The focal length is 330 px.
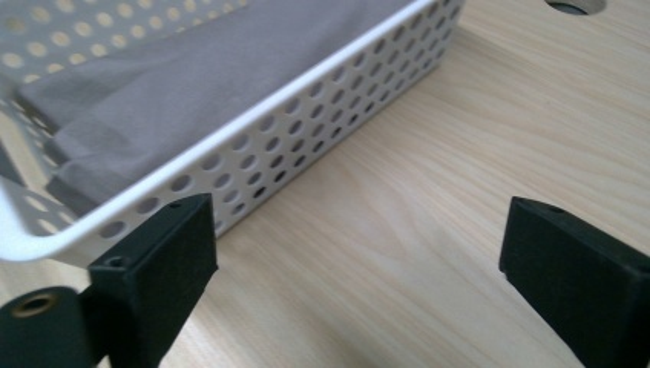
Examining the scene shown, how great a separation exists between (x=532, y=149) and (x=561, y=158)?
0.054ft

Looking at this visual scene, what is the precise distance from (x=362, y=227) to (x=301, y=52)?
13.7cm

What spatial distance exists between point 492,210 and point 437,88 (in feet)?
0.317

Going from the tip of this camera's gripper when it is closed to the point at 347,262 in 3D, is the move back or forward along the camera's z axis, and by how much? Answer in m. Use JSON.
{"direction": "forward", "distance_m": 0.060}

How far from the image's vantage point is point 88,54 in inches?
9.41

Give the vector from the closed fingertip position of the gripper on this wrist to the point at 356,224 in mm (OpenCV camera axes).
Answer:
(9, 16, 70)

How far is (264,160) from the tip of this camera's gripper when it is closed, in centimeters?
6.2

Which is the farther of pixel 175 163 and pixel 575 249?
pixel 175 163

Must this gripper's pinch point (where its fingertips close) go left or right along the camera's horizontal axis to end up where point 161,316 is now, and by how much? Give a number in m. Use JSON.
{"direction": "left", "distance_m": 0.041}

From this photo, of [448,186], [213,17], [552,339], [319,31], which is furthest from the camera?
[213,17]

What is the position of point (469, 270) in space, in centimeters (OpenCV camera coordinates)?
(7.3, 4.4, 16.7)

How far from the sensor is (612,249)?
0.211ft

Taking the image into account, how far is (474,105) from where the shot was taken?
223 mm

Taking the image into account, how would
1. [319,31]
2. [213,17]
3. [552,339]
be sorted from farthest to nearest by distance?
[213,17] > [319,31] > [552,339]

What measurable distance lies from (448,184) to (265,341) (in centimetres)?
12.8

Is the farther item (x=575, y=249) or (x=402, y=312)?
(x=402, y=312)

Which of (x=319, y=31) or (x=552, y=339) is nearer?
(x=552, y=339)

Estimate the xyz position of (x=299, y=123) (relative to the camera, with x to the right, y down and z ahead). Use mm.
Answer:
(-12, -29, 161)

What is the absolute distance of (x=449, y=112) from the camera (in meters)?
0.221

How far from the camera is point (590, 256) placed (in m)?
0.065

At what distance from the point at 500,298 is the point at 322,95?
0.423 feet

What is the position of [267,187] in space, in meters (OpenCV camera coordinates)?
(-0.031, 0.002, 0.181)

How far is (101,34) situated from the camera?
239 mm

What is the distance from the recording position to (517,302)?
0.158 m

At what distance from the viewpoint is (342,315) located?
6.27 inches

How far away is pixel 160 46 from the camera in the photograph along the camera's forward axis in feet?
0.820

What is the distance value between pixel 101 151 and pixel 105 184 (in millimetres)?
27
